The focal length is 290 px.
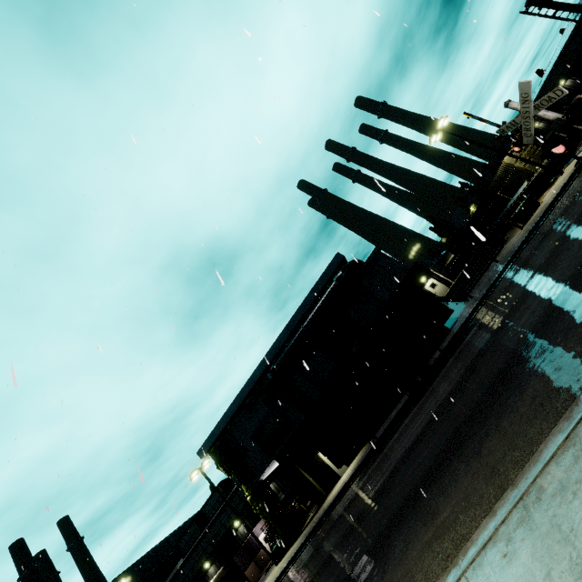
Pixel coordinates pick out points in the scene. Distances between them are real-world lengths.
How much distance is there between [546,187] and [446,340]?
17.4 meters

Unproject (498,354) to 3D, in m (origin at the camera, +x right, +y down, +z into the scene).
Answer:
(6.35, 1.93, 8.90)

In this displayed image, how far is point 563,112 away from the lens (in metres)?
4.01

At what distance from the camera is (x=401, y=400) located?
20375 mm

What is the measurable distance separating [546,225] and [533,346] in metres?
13.1

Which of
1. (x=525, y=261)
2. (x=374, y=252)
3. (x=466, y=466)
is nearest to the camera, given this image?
(x=466, y=466)

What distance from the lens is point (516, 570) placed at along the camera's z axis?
9.70 feet

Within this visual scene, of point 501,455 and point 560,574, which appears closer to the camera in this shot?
point 560,574

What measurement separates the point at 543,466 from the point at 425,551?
10.7 feet

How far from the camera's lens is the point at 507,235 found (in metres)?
32.2

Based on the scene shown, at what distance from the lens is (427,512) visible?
6285mm

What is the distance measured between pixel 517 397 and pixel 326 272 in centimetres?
1972

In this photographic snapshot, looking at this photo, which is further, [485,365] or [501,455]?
[485,365]

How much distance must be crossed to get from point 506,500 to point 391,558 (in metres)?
4.20

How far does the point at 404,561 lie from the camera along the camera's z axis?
19.1ft

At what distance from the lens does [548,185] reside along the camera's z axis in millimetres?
24375

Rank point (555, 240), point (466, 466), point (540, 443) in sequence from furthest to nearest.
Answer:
1. point (555, 240)
2. point (466, 466)
3. point (540, 443)

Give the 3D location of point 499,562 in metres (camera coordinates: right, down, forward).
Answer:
(2.31, 3.01, 3.23)

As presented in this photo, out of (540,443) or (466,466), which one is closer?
(540,443)

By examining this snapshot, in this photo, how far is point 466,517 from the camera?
4867mm

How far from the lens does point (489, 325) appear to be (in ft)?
41.1

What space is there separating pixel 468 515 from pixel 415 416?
32.7 feet

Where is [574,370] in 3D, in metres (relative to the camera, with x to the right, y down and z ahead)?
(4.72, 1.32, 4.84)
